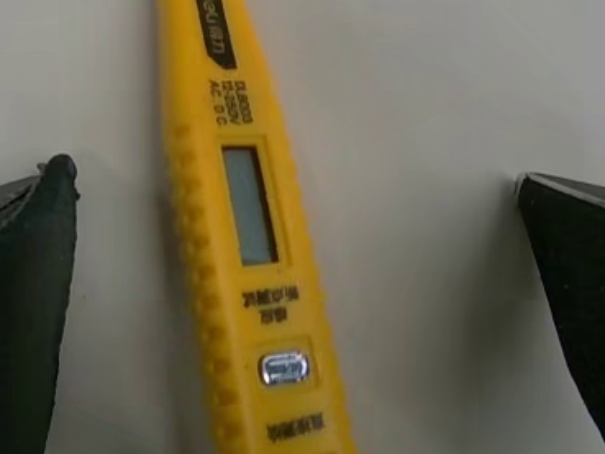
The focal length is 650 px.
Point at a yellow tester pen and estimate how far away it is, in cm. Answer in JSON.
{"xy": [245, 253], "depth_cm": 8.8}
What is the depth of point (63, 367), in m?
0.092
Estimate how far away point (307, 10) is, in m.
0.110
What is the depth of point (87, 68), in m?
0.105
